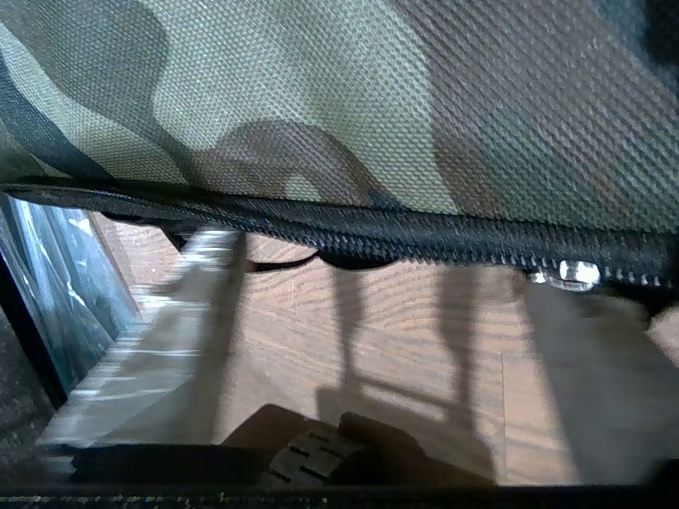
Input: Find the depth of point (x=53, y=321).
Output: 54.5 cm
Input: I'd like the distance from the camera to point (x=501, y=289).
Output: 26.2 cm
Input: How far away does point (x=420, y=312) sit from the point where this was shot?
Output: 30.2 cm
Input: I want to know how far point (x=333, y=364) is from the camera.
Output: 37.7 cm
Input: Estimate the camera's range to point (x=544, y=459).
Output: 29.5 cm
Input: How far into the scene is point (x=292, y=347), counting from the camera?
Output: 40.0 cm
